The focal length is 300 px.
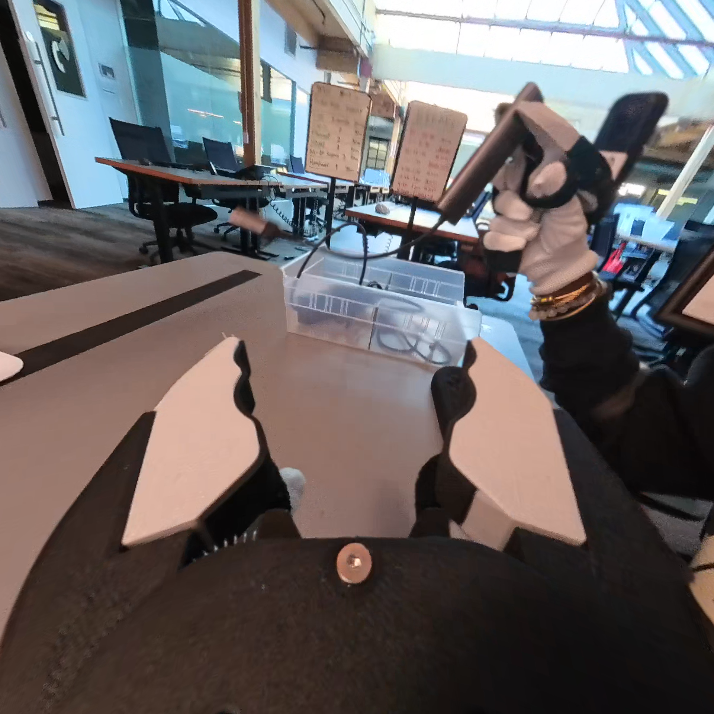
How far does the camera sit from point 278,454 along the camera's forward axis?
0.273 m

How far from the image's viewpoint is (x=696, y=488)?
1.003 feet

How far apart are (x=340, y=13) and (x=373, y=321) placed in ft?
22.594

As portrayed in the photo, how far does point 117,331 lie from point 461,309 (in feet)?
1.495

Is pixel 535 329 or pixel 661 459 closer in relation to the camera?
pixel 661 459

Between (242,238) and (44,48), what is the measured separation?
113.39 inches

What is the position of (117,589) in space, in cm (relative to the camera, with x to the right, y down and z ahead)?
(-4.0, 3.9, 5.0)

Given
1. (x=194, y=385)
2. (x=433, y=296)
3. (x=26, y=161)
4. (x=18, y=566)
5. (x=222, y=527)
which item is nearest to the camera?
(x=222, y=527)

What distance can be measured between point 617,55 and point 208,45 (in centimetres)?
596.9

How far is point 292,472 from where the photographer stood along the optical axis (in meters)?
0.258

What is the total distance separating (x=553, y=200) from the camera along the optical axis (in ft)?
0.879

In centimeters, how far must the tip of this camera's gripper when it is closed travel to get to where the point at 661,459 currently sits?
38.3

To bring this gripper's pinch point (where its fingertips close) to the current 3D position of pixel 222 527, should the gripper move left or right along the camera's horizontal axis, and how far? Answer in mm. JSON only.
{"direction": "left", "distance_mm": 28}

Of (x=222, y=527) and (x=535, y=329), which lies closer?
(x=222, y=527)

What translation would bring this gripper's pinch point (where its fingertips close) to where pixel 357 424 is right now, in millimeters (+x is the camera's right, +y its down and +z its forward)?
(1, 83, 180)

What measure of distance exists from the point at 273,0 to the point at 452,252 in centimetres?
604.9

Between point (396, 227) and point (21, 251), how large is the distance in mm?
2967

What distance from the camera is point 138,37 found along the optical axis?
3.890 meters

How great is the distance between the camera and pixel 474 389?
0.304 feet

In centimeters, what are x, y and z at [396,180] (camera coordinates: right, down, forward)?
(17.8, -78.5, 133.4)

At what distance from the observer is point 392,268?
1.912ft

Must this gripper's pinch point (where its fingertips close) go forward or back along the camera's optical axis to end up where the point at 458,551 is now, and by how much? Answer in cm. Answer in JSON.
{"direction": "back", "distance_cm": 9.3}

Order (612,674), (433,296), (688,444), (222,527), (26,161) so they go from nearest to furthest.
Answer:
(612,674) → (222,527) → (688,444) → (433,296) → (26,161)

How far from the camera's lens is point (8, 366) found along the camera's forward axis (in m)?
0.308

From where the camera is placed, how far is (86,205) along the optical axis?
12.644ft

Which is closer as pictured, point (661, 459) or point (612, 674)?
point (612, 674)

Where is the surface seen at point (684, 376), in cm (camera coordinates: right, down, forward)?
(221.9, 13.0, 203.2)
